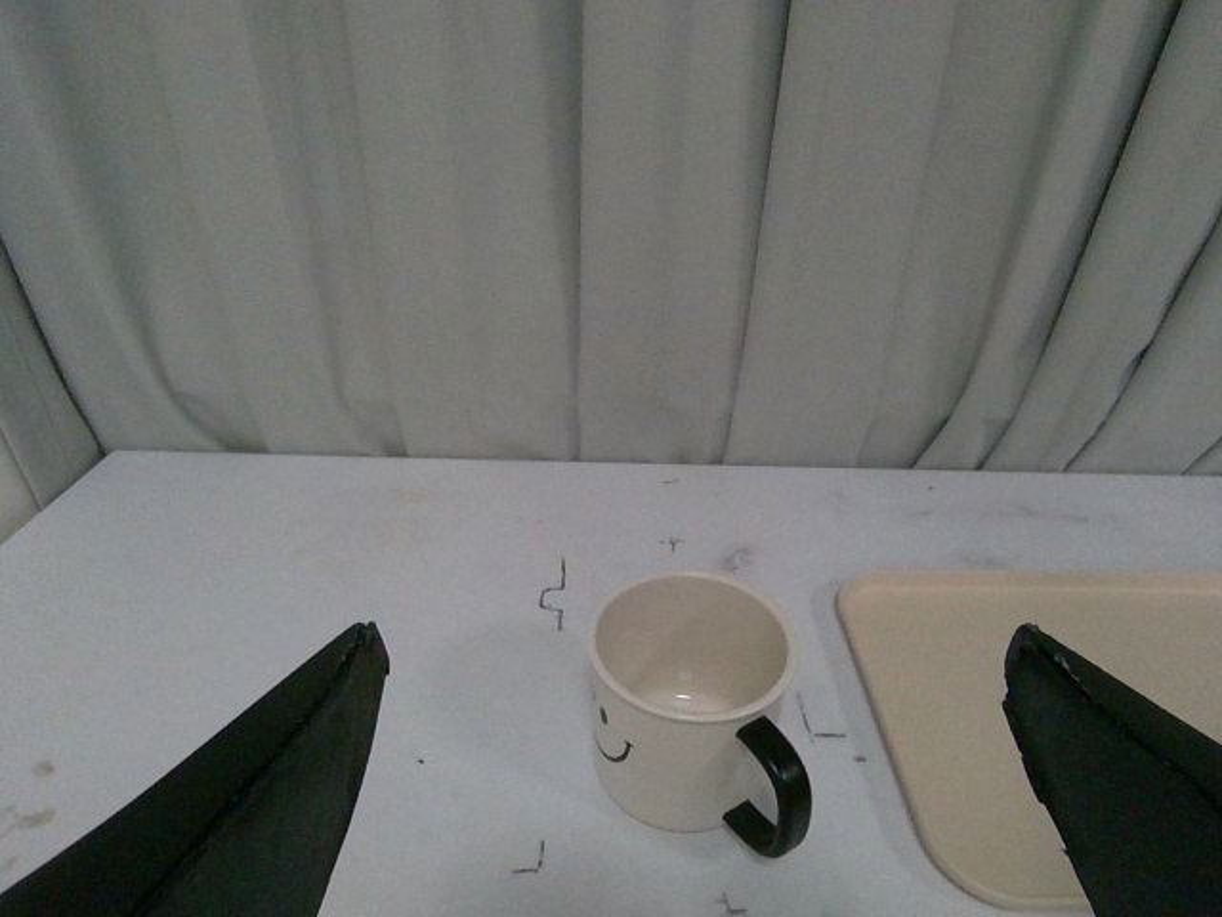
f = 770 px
Prompt: In image coordinates, must the mug move up or down to reach the handle?
Response: Down.

Prompt: is the mug too wide for a gripper opening of 4.4 centimetres? (yes/no)
Response: Yes.

